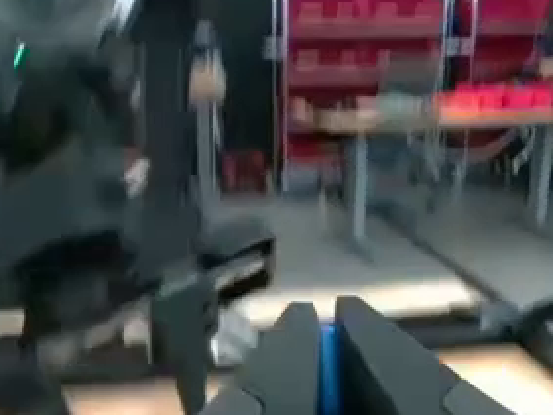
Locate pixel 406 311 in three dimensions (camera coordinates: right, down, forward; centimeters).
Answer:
(14.6, 11.8, 72.2)

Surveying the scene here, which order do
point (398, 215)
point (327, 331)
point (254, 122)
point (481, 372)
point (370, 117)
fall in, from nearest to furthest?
point (327, 331)
point (481, 372)
point (370, 117)
point (398, 215)
point (254, 122)

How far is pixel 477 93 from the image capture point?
10.759 ft

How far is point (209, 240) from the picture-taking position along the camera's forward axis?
0.30 metres

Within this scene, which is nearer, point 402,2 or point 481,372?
point 481,372

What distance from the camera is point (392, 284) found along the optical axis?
2.89m

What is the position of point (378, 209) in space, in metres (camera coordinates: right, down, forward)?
(0.630, 0.014, 3.982)

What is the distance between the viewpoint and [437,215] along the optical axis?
3833 mm

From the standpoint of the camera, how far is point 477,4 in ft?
13.92

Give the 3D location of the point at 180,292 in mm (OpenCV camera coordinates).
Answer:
(-43, 38, 281)

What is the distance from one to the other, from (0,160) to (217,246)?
10.3 centimetres

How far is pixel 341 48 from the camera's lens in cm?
406.4

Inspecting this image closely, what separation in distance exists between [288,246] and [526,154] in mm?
1584

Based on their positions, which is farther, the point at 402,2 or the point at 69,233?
the point at 402,2

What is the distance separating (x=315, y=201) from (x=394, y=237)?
78.1 centimetres

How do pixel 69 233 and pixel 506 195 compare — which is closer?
pixel 69 233

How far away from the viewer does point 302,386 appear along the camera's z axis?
0.07 metres

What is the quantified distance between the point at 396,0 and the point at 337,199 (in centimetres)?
135.2

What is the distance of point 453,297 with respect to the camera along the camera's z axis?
758 millimetres

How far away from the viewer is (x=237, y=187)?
425.6cm

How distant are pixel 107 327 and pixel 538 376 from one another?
0.48 m

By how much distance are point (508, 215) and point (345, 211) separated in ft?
3.16

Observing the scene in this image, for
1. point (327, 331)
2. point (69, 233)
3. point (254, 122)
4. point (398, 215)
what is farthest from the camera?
point (254, 122)
